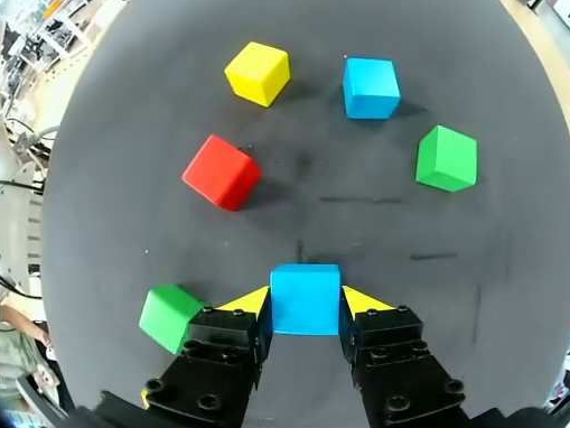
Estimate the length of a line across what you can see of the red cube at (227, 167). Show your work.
Real size ≈ 3.0 cm
Endpoints: (205, 198), (239, 151)
Size in pixels = √((239 - 205)² + (198 - 151)²) = 58 px
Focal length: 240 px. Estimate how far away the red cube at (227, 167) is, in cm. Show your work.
Depth = focal length · real size / size in pixels = 240 · 3.0 / 58 = 12.4 cm
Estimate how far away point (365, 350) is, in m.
0.064
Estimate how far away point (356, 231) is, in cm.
14.0
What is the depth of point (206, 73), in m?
0.159
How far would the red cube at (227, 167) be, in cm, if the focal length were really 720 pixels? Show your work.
Depth = focal length · real size / size in pixels = 720 · 3.0 / 58 = 37.2 cm
